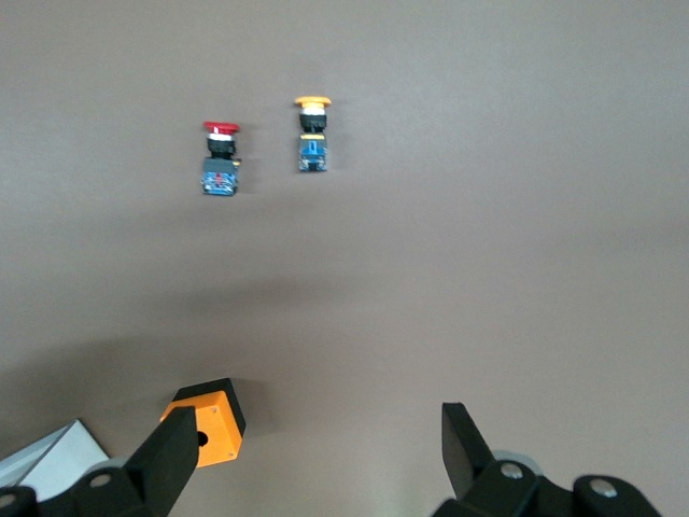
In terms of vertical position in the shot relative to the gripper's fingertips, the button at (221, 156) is further up.
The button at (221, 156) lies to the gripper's left.
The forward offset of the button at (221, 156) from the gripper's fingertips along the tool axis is 31.1 cm.
